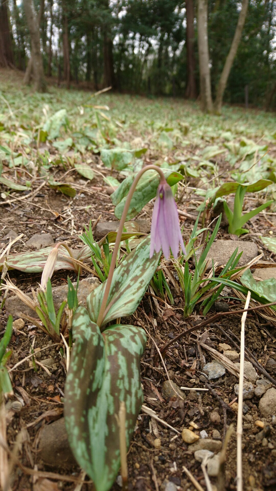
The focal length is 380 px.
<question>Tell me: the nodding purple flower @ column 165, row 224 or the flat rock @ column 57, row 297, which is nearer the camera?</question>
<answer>Looks like the nodding purple flower.</answer>
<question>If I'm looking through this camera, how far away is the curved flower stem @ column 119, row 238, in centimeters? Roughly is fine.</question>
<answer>The camera is 24 centimeters from the curved flower stem @ column 119, row 238.</answer>
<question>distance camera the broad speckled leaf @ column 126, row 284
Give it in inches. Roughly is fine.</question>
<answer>That's 11 inches.</answer>
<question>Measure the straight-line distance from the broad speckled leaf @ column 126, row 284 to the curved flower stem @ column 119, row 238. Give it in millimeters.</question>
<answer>Roughly 49 millimeters.</answer>
